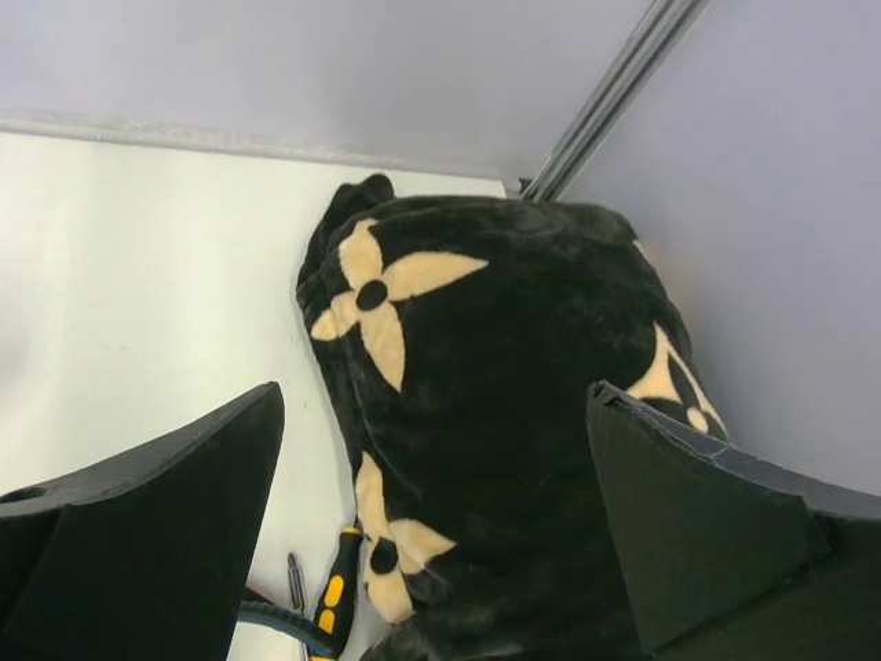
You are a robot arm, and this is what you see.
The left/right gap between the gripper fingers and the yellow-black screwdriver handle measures 8.1 centimetres left.
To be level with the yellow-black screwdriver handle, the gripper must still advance 1.3 centimetres.
